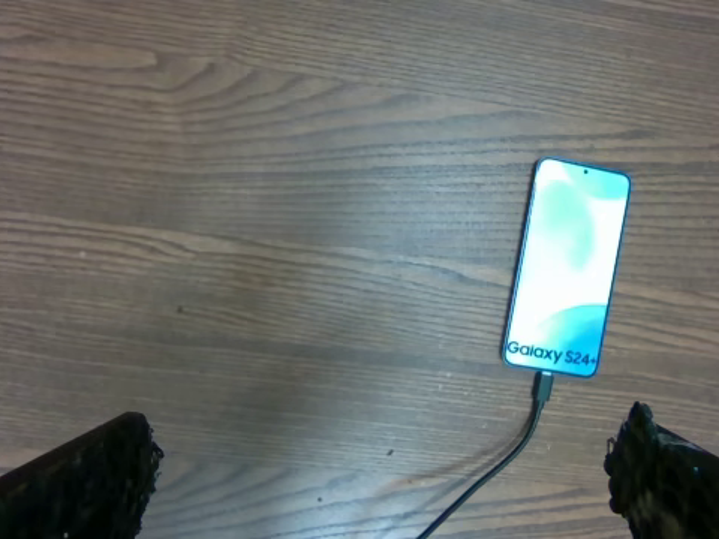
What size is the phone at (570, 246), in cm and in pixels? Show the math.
Real span ≈ 15.6 cm
Endpoints: (548, 370), (585, 165)
Span in pixels = √((585 - 548)² + (370 - 165)²) = 208 px
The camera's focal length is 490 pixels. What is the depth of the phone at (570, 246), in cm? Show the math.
Distance from the camera = focal length × real span / span in pixels = 490 × 15.6 / 208 = 36.8 cm
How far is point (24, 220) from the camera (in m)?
0.332
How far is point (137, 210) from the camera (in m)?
0.339
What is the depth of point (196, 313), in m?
0.345
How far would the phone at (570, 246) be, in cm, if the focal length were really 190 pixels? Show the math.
Distance from the camera = focal length × real span / span in pixels = 190 × 15.6 / 208 = 14.2 cm
